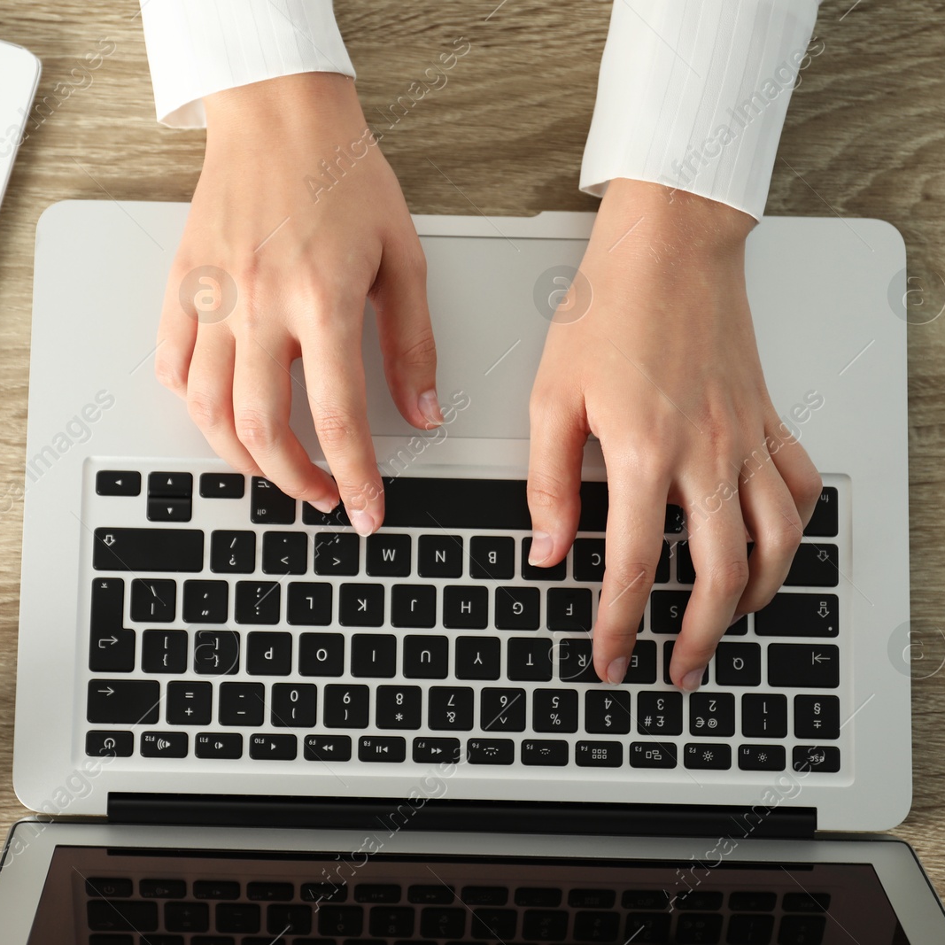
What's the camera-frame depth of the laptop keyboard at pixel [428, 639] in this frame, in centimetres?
38

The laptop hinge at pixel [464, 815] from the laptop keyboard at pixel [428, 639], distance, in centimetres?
7

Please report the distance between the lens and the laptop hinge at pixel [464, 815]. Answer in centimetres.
38

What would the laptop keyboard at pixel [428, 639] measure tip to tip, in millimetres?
279

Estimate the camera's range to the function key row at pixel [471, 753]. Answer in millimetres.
380

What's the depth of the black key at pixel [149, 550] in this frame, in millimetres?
385

